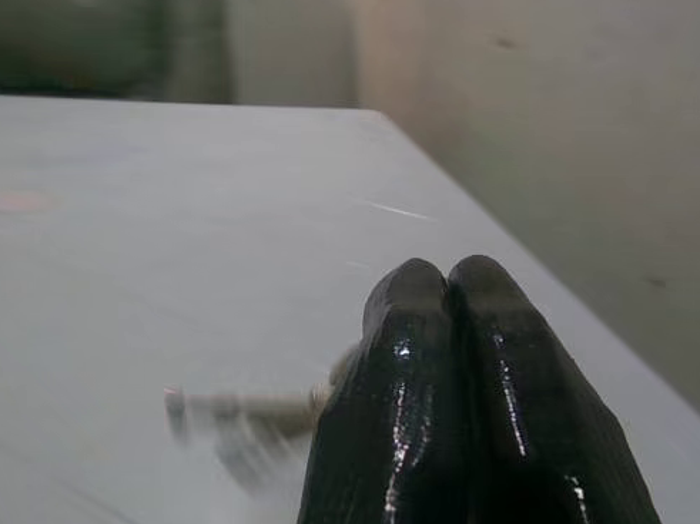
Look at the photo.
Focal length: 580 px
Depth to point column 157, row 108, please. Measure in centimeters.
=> Its depth is about 94 cm.
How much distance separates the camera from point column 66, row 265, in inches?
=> Maybe 15 in.
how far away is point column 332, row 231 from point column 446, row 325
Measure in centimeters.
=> 38 cm
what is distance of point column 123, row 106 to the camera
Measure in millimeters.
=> Looks like 944 mm.
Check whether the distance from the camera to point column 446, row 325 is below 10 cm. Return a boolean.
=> True
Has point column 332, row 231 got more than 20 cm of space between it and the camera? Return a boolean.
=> True
